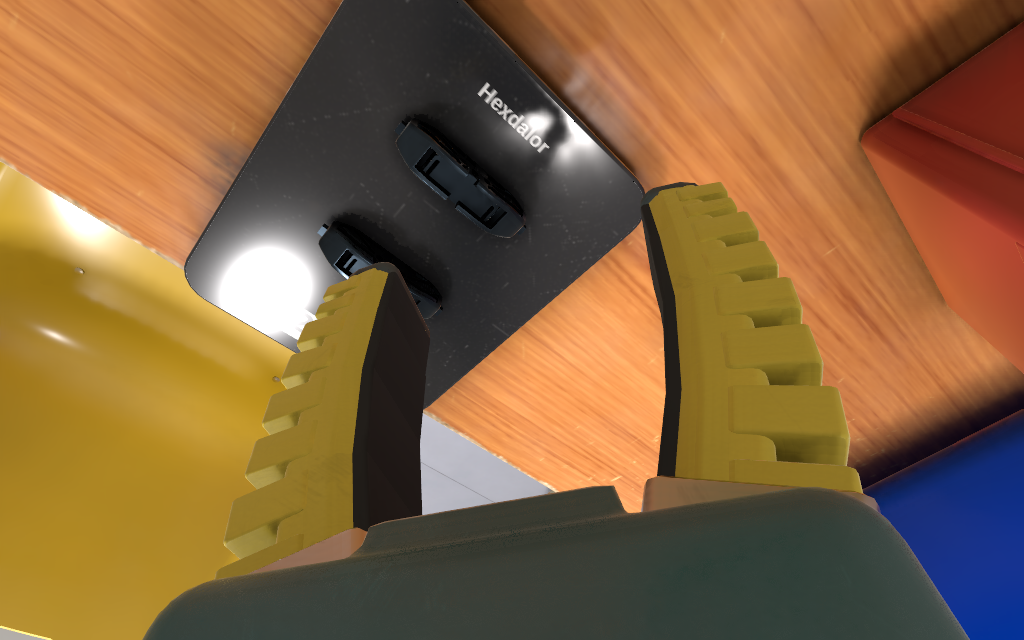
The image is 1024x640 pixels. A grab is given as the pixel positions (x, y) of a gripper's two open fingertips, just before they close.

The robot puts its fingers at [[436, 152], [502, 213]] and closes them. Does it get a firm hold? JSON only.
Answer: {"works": false, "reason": "too_narrow"}

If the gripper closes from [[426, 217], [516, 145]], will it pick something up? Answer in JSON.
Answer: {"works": true}

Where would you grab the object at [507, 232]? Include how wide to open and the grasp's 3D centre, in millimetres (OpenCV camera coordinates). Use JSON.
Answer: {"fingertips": [[440, 207], [492, 148]], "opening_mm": 40, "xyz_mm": [-23, -69, 249]}

